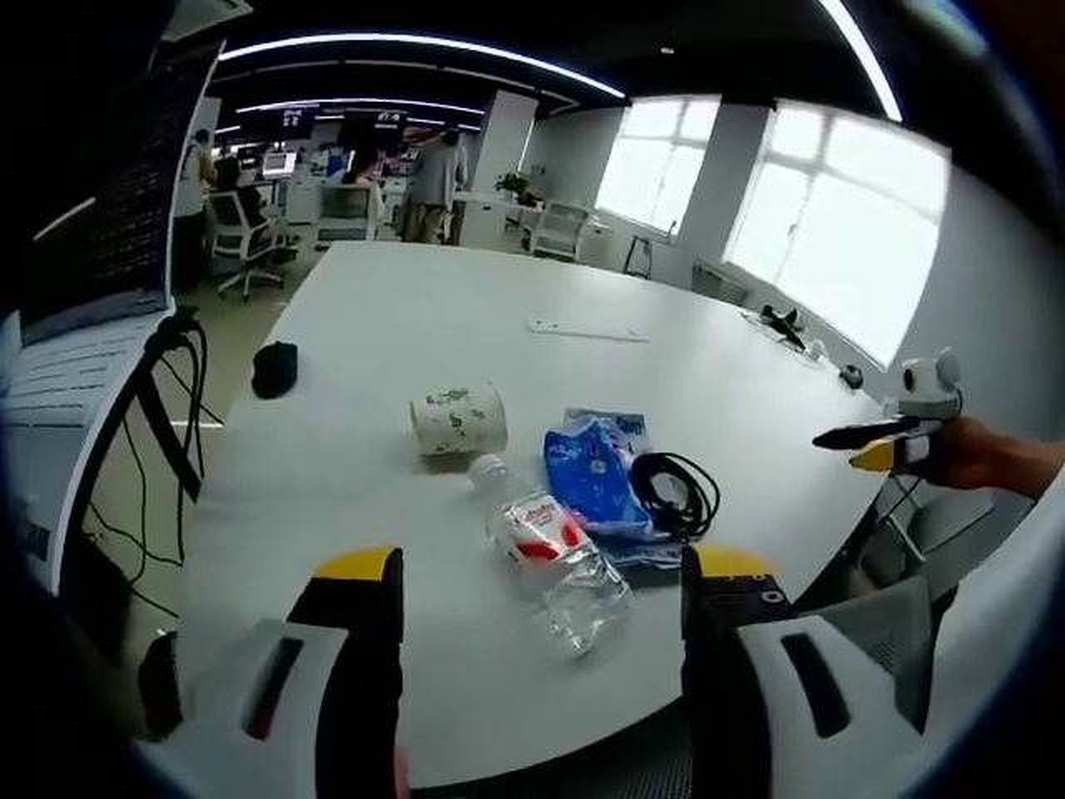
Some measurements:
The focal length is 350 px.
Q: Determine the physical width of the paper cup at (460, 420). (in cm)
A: Around 8.1 cm across.
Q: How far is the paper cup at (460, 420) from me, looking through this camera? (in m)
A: The camera is 0.305 m from the paper cup at (460, 420).
